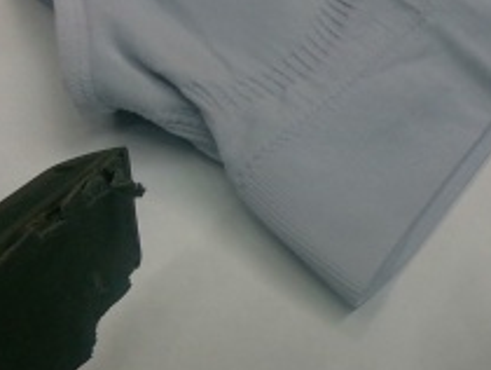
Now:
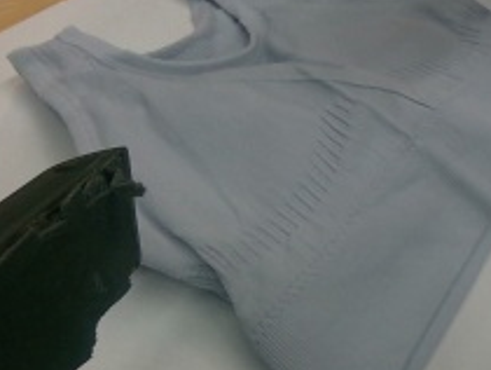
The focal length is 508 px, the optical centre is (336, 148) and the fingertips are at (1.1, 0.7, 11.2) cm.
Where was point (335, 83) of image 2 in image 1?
out of view
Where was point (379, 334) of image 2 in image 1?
[380, 196]
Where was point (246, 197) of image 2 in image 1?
[239, 50]
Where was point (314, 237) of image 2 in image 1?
[312, 93]
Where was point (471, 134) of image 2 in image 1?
[486, 17]
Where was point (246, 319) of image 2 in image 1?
[232, 161]
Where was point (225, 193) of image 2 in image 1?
[216, 43]
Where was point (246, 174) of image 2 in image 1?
[240, 29]
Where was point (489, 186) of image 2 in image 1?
out of view
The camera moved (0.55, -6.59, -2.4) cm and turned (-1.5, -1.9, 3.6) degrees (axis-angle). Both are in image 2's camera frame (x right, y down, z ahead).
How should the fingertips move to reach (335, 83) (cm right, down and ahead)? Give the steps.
Same point in image 1: out of view, so can't triangulate
Depth by eye ≈ 26.8 cm
Right of the camera = (x - centre x) × depth / focal length = (335 - 336) × 26.8 / 508 = -0.1 cm
Down from the camera = (y - centre y) × depth / focal length = (83 - 148) × 26.8 / 508 = -3.4 cm
Offset = (right, down, depth) - fingertips = (-0.1, -3.4, 26.8) - (1.1, 0.7, 11.2) = (-1.2, -4.1, 15.6) cm
Is that point where the fingertips would close? no
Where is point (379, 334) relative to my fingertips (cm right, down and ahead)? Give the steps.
Same point in image 1: (380, 196)
Lens distortion: small
With the camera's turn undone = (380, 196) rotated by (1.5, 1.9, -3.6) degrees = (399, 179)
Parallax in y = 179 - 334 = -155 px
Pixels from centre = 179 - 148 = 31 px
Depth = (focal length × move down - pixels from centre × move ahead) / parallax = (508 × (-6.59) - 31 × (-2.4)) / (-155) = (-3347.72 - (-74.4)) / (-155) = -3273.32 / (-155) = 21.1 cm
Right of the camera = (x - centre x) × depth / focal length = (379 - 336) × 21.1 / 508 = 1.8 cm
Down from the camera = (y - centre y) × depth / focal length = (334 - 148) × 21.1 / 508 = 7.7 cm
Offset = (right, down, depth) - fingertips = (1.8, 7.7, 21.1) - (1.1, 0.7, 11.2) = (0.7, 7.0, 9.9) cm
Is that point where the fingertips would close? no
